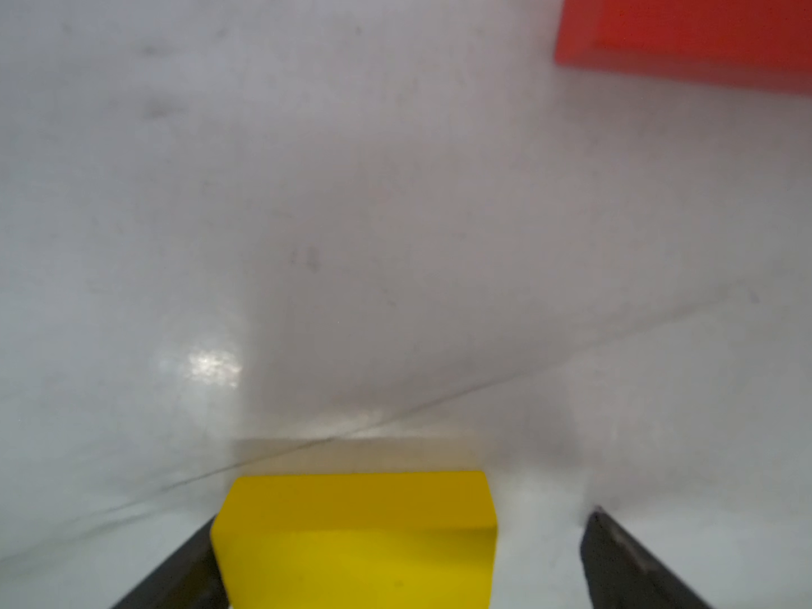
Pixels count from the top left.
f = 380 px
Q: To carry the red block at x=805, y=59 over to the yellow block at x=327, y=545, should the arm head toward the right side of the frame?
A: No
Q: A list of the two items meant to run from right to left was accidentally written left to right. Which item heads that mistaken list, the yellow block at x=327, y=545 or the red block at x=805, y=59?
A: The yellow block
